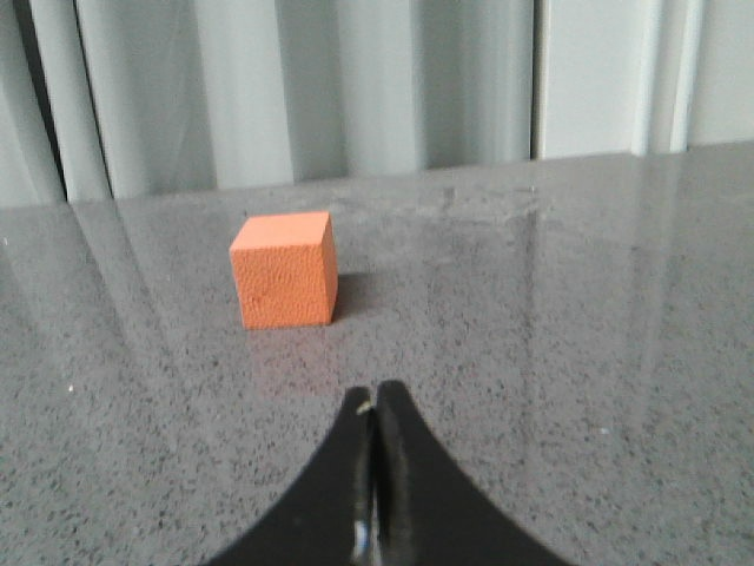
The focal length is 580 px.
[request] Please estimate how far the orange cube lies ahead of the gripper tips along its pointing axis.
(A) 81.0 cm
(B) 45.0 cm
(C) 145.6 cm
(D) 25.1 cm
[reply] D
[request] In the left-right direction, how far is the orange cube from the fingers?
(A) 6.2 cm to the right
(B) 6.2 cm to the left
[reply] B
